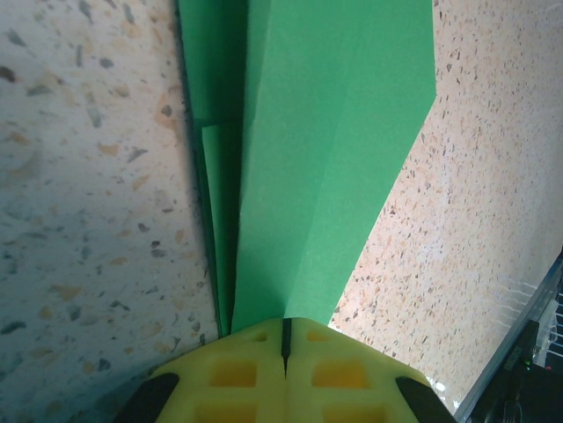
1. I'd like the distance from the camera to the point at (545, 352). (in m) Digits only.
0.554
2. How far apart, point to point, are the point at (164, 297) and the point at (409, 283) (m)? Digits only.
0.115
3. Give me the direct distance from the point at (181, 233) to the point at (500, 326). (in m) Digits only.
0.334
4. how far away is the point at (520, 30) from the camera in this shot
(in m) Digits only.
0.192
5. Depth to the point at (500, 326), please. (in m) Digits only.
0.304
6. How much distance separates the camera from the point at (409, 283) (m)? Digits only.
0.150
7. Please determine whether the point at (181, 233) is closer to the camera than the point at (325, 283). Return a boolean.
True
